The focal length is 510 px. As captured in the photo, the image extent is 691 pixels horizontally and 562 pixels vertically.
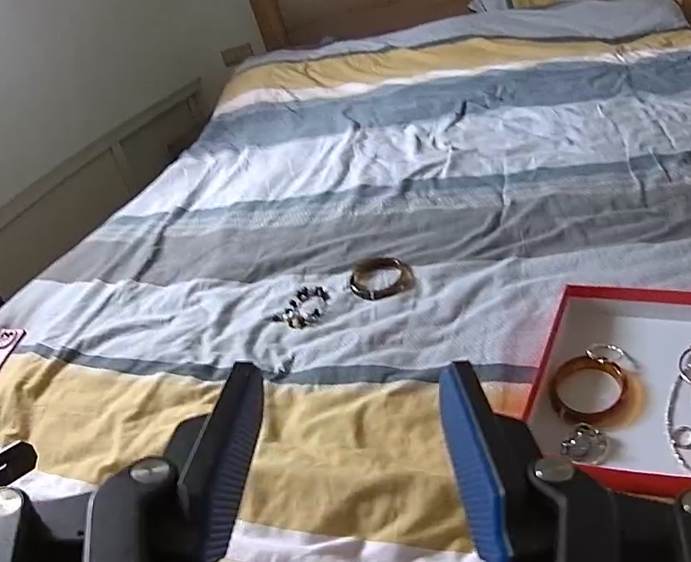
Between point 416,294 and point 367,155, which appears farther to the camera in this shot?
point 367,155

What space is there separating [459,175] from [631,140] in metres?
0.325

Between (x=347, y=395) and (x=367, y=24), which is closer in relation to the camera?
(x=347, y=395)

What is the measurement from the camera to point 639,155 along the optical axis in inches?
28.60

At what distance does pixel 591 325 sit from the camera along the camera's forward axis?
48.3cm

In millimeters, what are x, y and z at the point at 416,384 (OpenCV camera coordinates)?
(69, 103, 497)

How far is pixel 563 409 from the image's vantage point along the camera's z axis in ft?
1.353

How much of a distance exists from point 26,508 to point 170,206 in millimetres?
1125

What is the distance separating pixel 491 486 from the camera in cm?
8.3

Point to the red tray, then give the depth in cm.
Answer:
[650,298], 44.6 cm

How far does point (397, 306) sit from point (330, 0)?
5.710ft

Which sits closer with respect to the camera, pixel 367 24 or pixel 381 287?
pixel 381 287

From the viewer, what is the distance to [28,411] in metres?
0.625

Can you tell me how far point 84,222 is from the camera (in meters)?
1.762

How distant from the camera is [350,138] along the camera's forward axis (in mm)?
1148

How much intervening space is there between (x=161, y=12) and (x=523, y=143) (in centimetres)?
195.5

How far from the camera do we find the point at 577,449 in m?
0.382

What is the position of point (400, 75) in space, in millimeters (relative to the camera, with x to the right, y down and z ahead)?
(171, -642, 1500)
